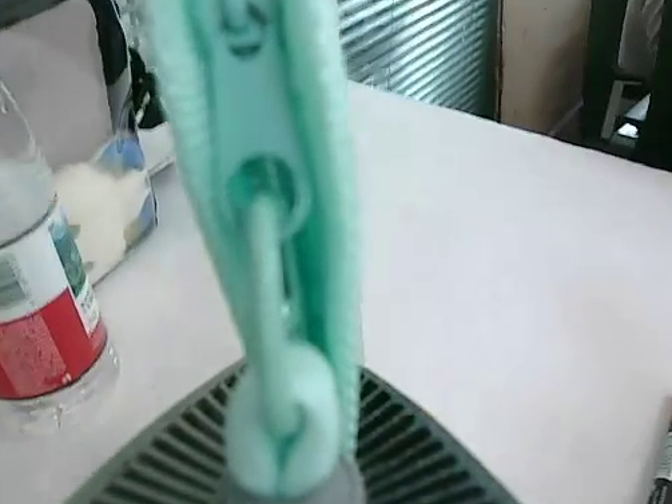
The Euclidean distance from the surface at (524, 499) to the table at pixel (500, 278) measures 14.8 centimetres.
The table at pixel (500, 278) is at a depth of 38.9 centimetres.
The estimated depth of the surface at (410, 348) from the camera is 34.5 centimetres.
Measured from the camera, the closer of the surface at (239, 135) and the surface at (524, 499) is the surface at (239, 135).
